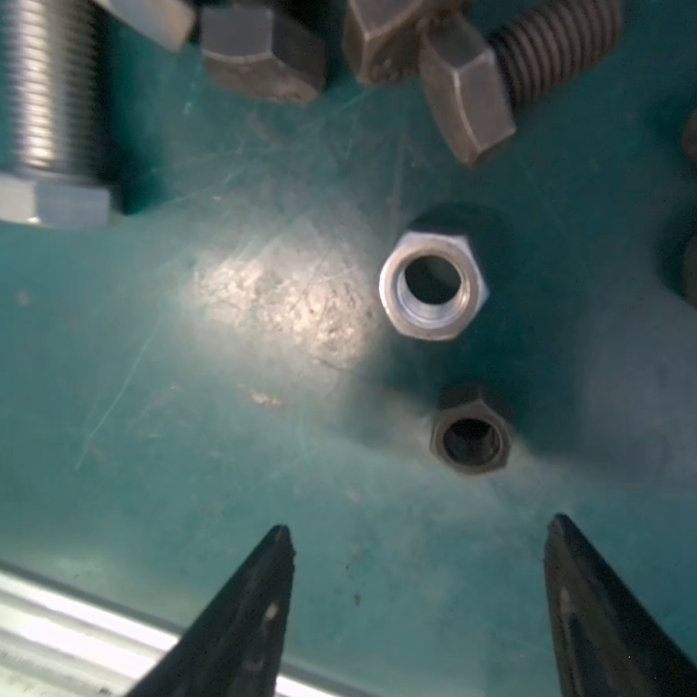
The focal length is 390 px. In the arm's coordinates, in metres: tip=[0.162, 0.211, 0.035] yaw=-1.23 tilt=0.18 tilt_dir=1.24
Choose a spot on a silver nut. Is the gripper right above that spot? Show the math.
Silver nut: at (433, 283)
Where the gripper would land: (415, 481)
Gap right in the picture: about 0.004 m
Gap up in the picture: about 0.058 m
Picture right, in the arm's axes = (cos(yaw), sin(yaw)) = (cos(-1.23), sin(-1.23)) = (0.334, -0.942)
Picture up, in the arm's axes = (-sin(yaw), cos(yaw)) = (0.942, 0.334)
Move = gap right * picture right + gap up * picture up = 0.004 * (0.334, -0.942) + 0.058 * (0.942, 0.334) = (0.056, 0.016) m
Goal = tip + move = (0.162, 0.211) + (0.056, 0.016) = (0.218, 0.227) m
Distance to move = sqrt(0.056^2 + 0.016^2) = 0.058 m
Lined up (within 0.02 m)? 0.058 >= 0.02, so no
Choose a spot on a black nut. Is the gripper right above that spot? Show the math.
Black nut: at (471, 437)
Where the gripper would land: (415, 481)
Gap right in the picture: about 0.016 m
Gap up in the picture: about 0.021 m
Picture right, in the arm's axes = (cos(yaw), sin(yaw)) = (cos(-1.23), sin(-1.23)) = (0.334, -0.942)
Picture up, in the arm's axes = (-sin(yaw), cos(yaw)) = (0.942, 0.334)
Move = gap right * picture right + gap up * picture up = 0.016 * (0.334, -0.942) + 0.021 * (0.942, 0.334) = (0.025, -0.008) m
Goal = tip + move = (0.162, 0.211) + (0.025, -0.008) = (0.187, 0.203) m
Distance to move = sqrt(0.025^2 + (-0.008)^2) = 0.026 m
Lined up (within 0.02 m)? 0.026 >= 0.02, so no
